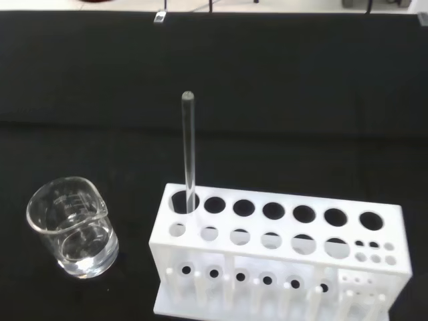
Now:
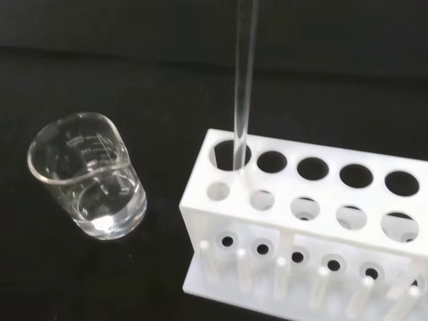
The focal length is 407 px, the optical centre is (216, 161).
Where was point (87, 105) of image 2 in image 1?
[61, 167]
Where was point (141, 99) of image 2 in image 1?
[107, 160]
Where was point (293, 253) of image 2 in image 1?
[237, 274]
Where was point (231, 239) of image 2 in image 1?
[189, 268]
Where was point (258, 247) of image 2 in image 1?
[210, 271]
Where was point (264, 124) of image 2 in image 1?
[209, 175]
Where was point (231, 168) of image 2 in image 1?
[185, 212]
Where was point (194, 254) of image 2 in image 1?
[161, 282]
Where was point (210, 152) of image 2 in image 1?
[168, 200]
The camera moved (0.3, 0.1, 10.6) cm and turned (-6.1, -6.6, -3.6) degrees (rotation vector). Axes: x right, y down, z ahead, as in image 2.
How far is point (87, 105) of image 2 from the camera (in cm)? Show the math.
Same point in image 1: (61, 167)
Lens distortion: small
With the camera's turn undone = (61, 167) rotated by (6.1, 6.6, 3.6) degrees = (113, 116)
Disparity in x = 113 - 87 = 26 px
Pixels from centre = 113 - 216 = -103 px
Depth = (focal length × move right - pixels from centre × move ahead) / disparity = (407 × 0.3 - (-103) × 10.6) / 26 = (122.1 - (-1091.8)) / 26 = 1213.9 / 26 = 46.7 cm
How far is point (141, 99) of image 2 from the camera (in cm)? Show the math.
Same point in image 1: (107, 160)
Lens distortion: small
With the camera's turn undone = (107, 160) rotated by (6.1, 6.6, 3.6) degrees = (157, 112)
Disparity in x = 157 - 141 = 16 px
Pixels from centre = 157 - 216 = -59 px
Depth = (focal length × move right - pixels from centre × move ahead) / disparity = (407 × 0.3 - (-59) × 10.6) / 16 = (122.1 - (-625.4)) / 16 = 747.5 / 16 = 46.7 cm
